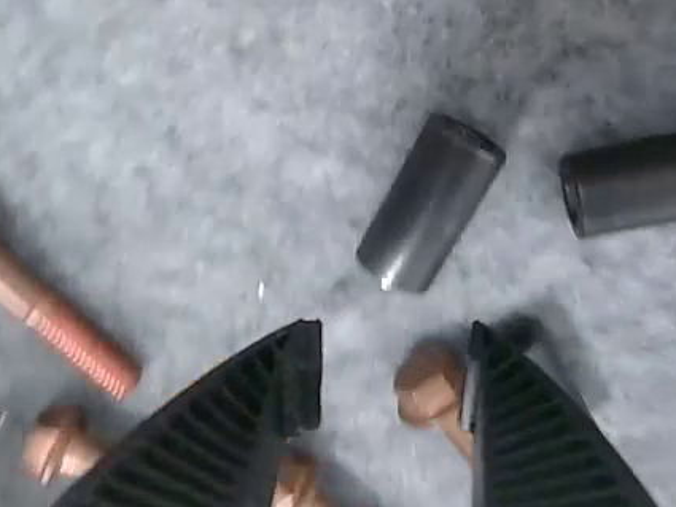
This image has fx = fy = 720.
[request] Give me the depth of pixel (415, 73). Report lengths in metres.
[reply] 0.149 metres.
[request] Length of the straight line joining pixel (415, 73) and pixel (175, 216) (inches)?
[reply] 2.5 inches.
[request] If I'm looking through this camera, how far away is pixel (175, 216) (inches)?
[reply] 6.5 inches.
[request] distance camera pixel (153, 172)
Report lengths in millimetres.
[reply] 161 millimetres.
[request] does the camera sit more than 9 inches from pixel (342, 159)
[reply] No.
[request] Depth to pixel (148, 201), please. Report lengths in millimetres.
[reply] 164 millimetres.
